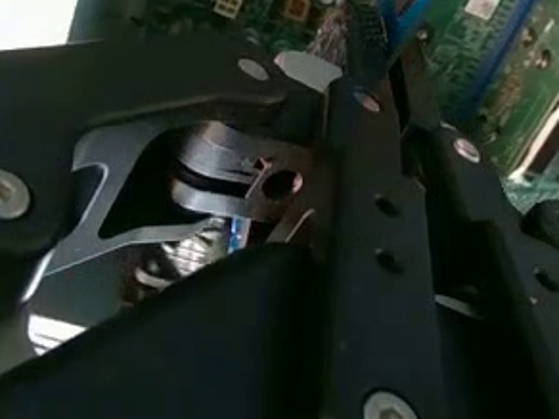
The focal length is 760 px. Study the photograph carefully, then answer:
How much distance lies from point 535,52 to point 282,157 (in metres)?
0.230

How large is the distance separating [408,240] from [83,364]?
4.2 cm

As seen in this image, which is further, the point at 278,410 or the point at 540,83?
the point at 540,83

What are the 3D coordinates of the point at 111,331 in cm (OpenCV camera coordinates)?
(-1.5, 1.1, 7.3)

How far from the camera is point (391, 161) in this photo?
11.0 centimetres

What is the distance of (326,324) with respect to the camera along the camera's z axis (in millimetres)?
76

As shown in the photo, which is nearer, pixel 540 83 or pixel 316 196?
pixel 316 196

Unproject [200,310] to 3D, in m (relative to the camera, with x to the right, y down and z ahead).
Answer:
(-0.008, 0.010, 0.080)

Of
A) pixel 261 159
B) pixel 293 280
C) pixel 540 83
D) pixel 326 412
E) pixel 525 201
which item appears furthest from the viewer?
pixel 525 201

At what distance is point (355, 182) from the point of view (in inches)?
3.91

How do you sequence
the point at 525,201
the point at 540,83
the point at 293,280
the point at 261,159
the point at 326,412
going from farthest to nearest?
the point at 525,201 → the point at 540,83 → the point at 261,159 → the point at 293,280 → the point at 326,412

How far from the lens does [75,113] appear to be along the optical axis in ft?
0.296

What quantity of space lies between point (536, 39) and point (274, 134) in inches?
9.19

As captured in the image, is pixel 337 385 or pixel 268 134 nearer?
pixel 337 385

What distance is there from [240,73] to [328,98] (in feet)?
0.061

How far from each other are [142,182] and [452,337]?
1.96 inches

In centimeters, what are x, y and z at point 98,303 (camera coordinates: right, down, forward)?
(-6.0, 3.0, 26.1)

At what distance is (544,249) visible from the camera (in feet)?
0.342

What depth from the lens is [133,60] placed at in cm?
10.5

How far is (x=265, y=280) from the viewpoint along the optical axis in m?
0.087

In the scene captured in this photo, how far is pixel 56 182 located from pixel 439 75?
305mm

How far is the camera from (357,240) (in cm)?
8.8

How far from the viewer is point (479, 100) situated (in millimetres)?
355
